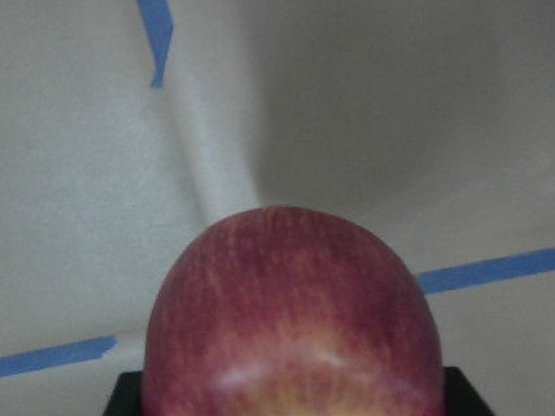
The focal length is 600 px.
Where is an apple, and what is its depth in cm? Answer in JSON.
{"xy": [293, 372], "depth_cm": 11.8}
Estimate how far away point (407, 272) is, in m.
0.149
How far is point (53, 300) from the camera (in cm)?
25.2
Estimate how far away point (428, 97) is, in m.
0.210
